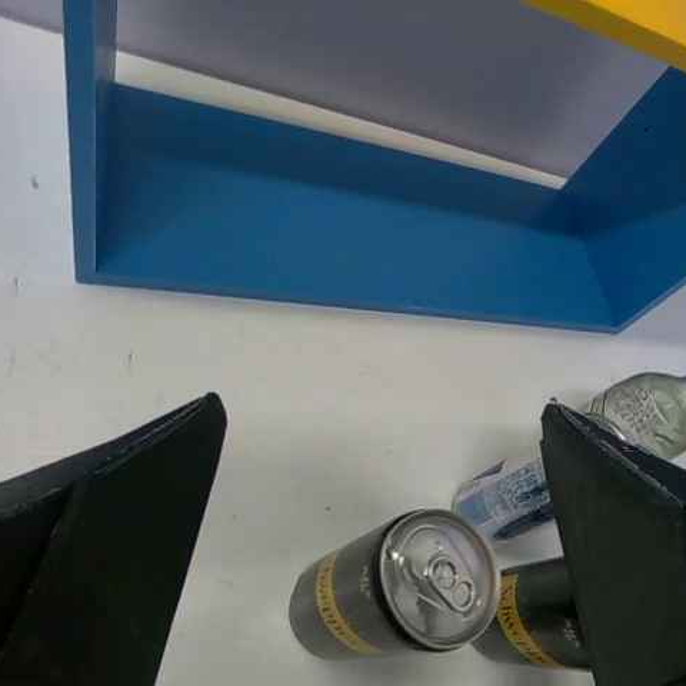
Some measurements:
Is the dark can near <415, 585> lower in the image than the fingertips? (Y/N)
Y.

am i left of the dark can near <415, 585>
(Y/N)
Y.

